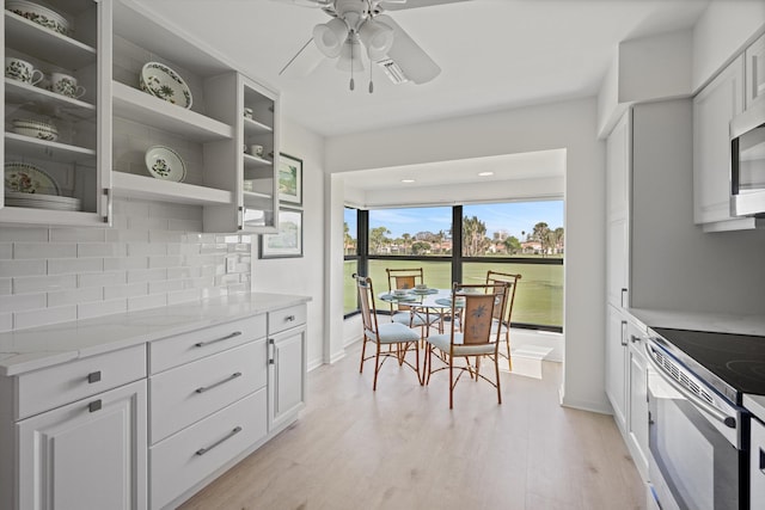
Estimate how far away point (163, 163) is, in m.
2.145
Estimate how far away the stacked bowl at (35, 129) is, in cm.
143.7
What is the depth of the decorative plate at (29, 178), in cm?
144.7
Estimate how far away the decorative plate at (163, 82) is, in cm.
208.0
